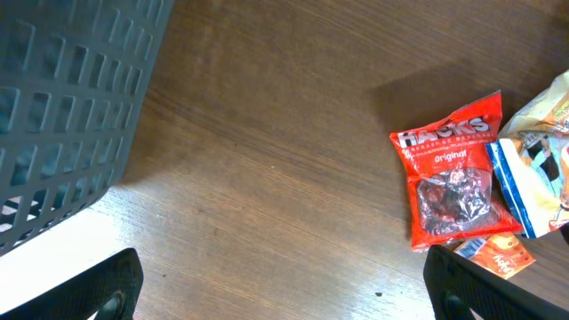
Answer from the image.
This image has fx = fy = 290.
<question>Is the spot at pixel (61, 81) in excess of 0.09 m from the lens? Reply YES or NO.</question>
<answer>YES.</answer>
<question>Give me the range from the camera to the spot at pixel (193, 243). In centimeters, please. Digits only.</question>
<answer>36.3</answer>
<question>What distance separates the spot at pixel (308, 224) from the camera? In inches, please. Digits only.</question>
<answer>13.9</answer>
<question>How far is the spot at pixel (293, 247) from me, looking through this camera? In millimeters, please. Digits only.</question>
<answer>357</answer>
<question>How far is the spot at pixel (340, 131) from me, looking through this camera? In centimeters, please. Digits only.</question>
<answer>34.2</answer>
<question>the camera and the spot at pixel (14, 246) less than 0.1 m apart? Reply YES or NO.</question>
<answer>NO.</answer>
